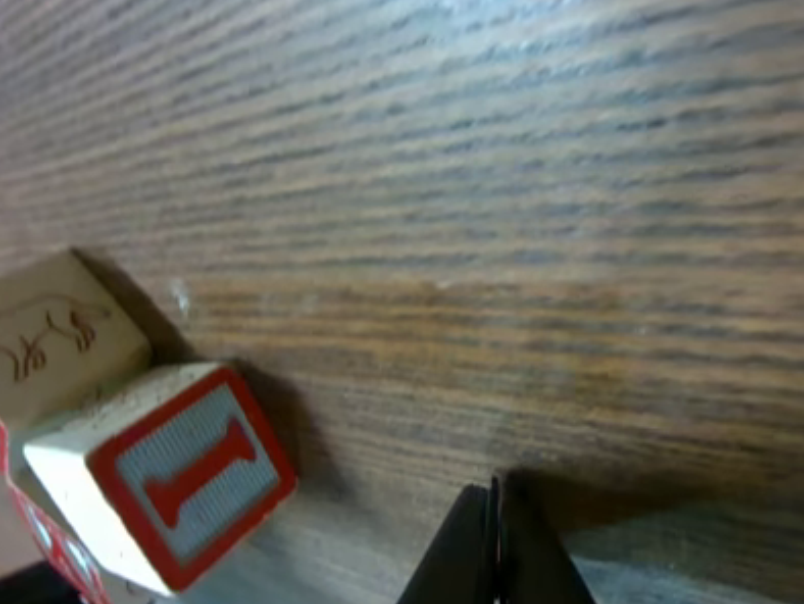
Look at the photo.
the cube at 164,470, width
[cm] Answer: It's about 3.8 cm across.
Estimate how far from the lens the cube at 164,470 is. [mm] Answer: Maybe 109 mm.
